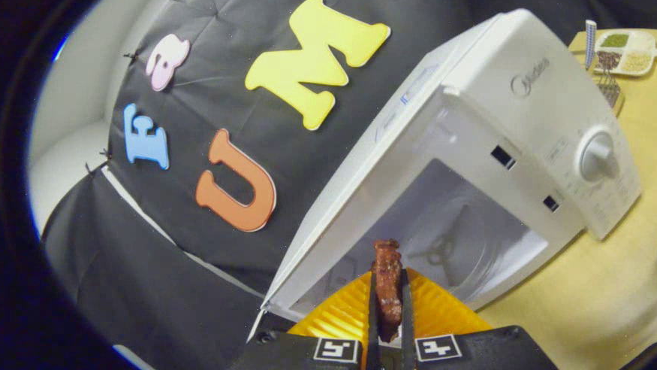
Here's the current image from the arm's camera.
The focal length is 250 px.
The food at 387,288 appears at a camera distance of 11.8 cm.
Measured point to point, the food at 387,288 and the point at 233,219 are 76.3 cm apart.
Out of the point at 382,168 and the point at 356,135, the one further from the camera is the point at 356,135.
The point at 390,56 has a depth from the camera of 51.0 cm.
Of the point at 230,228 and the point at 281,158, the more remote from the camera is the point at 230,228.
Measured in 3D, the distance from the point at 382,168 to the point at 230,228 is 78.5 cm.
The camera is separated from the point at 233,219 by 78.4 cm.
